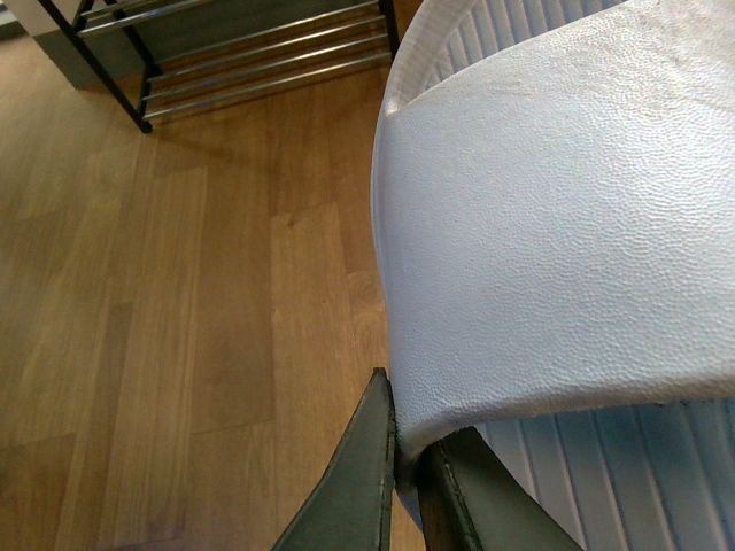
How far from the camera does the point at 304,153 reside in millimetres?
829

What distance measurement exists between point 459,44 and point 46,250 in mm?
934

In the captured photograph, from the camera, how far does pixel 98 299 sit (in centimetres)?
75.0

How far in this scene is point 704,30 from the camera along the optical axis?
7.9cm

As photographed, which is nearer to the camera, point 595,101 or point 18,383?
point 595,101

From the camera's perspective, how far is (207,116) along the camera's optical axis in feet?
3.111

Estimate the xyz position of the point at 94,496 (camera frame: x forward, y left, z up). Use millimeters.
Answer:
(591, 356, -281)

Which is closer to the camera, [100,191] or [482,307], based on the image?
[482,307]

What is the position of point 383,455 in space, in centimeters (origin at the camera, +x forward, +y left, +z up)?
(6.8, -0.2, -2.6)

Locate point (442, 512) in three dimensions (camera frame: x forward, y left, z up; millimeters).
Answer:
(68, -11, -35)

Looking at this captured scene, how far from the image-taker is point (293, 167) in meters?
0.816

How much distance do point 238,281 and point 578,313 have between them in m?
0.687

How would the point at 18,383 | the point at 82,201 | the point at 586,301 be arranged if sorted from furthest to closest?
the point at 82,201, the point at 18,383, the point at 586,301

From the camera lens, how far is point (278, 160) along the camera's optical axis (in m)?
0.833

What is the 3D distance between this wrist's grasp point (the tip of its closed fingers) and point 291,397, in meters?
0.528

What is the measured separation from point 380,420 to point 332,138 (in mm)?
815

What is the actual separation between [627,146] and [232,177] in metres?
0.833

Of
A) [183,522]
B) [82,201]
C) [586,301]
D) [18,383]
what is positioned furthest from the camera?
[82,201]

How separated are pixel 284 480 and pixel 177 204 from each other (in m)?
0.526

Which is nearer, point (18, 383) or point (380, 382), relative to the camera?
point (380, 382)

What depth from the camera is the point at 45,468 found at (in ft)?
2.045

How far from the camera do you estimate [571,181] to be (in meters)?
0.070

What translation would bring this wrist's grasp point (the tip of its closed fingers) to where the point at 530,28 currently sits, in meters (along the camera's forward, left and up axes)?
(0.027, -0.038, 0.093)

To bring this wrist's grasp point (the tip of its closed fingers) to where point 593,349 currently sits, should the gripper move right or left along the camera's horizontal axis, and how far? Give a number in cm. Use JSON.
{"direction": "right", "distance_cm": 2.2}

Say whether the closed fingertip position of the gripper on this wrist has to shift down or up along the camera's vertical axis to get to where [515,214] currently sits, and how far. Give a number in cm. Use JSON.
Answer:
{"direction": "up", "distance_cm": 3.3}

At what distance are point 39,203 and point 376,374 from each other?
1062mm

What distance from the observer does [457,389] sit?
6.9 centimetres
